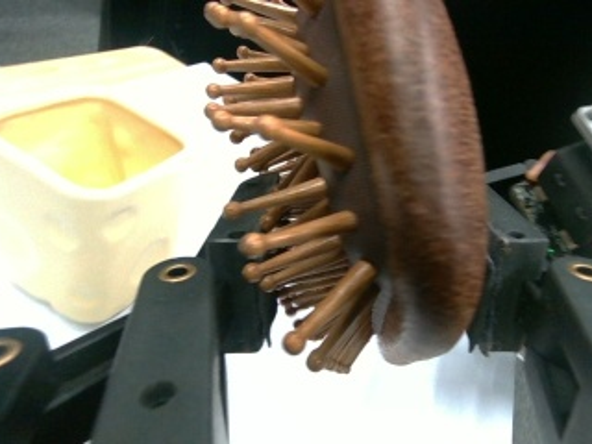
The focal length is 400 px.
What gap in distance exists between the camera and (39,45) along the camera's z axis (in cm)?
170.1

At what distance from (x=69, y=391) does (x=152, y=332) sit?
0.017m

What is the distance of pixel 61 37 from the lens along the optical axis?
71.20 inches

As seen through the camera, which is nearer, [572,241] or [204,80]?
[572,241]

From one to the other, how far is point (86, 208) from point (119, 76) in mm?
389

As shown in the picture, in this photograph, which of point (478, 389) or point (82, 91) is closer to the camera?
point (82, 91)

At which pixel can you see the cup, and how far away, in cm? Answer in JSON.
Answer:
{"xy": [80, 204], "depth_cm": 18.7}

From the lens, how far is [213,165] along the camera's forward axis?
41.4cm

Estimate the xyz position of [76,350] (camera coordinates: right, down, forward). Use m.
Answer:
(-0.036, 0.021, 0.070)

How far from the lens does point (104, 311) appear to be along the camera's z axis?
0.807 feet

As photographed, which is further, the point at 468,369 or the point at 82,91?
the point at 468,369

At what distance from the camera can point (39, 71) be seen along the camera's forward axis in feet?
1.539

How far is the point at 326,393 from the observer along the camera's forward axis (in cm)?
27.0

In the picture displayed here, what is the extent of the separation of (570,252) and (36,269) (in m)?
0.280

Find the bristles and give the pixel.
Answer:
(283, 211)

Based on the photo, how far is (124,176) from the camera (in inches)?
11.19

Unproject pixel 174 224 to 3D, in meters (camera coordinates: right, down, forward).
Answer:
(-0.074, 0.002, 0.258)

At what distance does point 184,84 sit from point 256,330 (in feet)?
1.701

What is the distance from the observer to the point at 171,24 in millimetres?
1355
